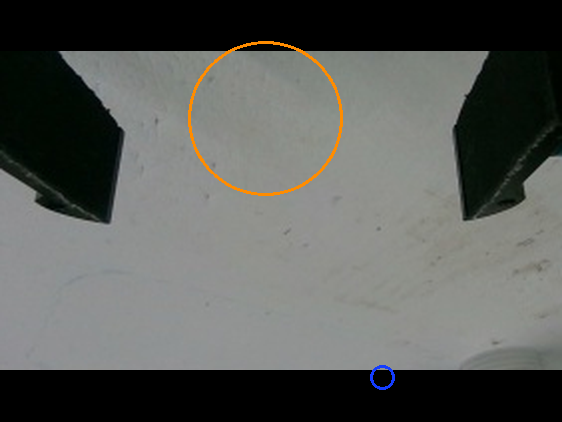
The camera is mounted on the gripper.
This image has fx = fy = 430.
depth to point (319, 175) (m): 0.181
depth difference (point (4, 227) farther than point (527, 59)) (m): 0.148
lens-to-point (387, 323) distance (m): 0.292
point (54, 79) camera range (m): 0.087
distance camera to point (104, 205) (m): 0.100
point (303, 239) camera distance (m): 0.216
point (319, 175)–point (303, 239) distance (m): 0.046
